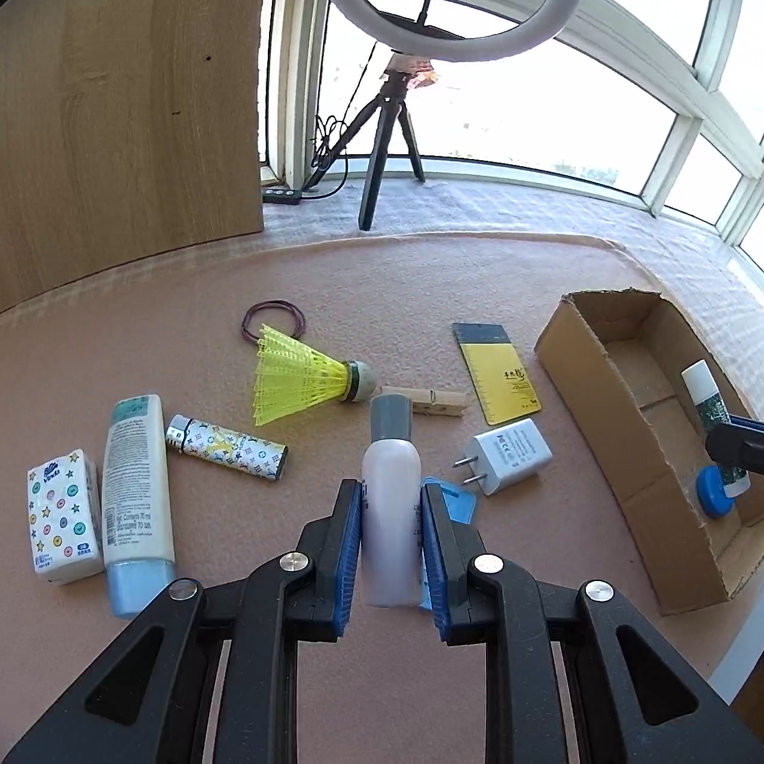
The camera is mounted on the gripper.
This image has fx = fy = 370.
> Excluding the object nearer the left edge of the view, which one remains, the small white bottle @ (390, 463) or the patterned lighter?
The small white bottle.
> Would a gripper entering from the left border of the photo reach the cardboard box @ (589, 341) sooner than one entering from the right border?
No.
> Suppose the image were accidentally flipped horizontally. Would the patterned lighter then show up to the right or left of the small white bottle @ (390, 463)?
Right.
> To push the cardboard box @ (589, 341) off the farther of the photo's left and right edges, which side of it do I poke, right or left?
Right.
